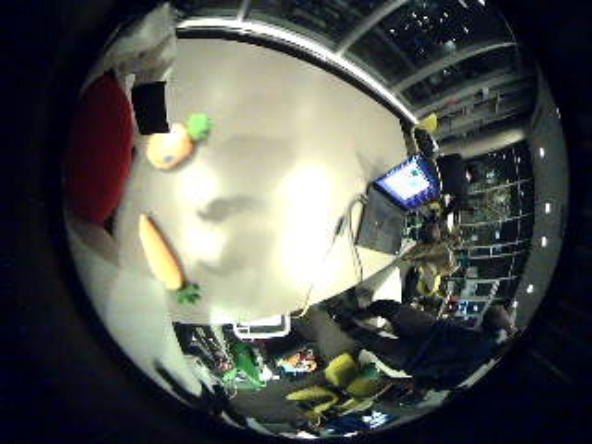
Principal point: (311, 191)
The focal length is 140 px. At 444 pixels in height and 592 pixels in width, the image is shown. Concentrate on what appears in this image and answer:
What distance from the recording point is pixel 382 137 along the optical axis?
27.91 inches

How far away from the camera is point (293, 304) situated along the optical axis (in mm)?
321

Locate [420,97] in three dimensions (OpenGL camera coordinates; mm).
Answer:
(2512, 2087, -2354)

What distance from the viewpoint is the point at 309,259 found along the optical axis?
1.236 feet

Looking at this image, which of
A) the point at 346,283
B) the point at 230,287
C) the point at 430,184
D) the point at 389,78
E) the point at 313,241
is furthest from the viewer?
the point at 389,78

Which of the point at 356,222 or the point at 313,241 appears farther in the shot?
the point at 356,222

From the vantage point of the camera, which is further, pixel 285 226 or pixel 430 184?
pixel 430 184

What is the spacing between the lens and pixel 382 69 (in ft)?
6.14

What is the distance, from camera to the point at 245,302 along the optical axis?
26.0 centimetres

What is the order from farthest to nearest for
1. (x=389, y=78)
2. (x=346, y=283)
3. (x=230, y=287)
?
(x=389, y=78) → (x=346, y=283) → (x=230, y=287)

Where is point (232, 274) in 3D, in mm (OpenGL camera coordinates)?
(-195, -212, -263)

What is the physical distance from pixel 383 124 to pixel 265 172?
2.530 ft

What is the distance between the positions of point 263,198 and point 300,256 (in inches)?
7.48

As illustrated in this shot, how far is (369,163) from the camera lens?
596 millimetres

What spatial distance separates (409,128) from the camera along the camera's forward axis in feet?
9.10

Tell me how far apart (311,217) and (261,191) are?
0.16 metres

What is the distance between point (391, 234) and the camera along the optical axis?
0.58m

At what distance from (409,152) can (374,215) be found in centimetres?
294.3

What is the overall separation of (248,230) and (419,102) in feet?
12.74

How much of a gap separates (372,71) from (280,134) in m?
2.63

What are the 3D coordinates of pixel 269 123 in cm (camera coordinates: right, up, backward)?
(-13.3, 18.6, -37.9)

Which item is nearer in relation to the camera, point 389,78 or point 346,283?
point 346,283

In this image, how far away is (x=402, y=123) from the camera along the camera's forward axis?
2.79m
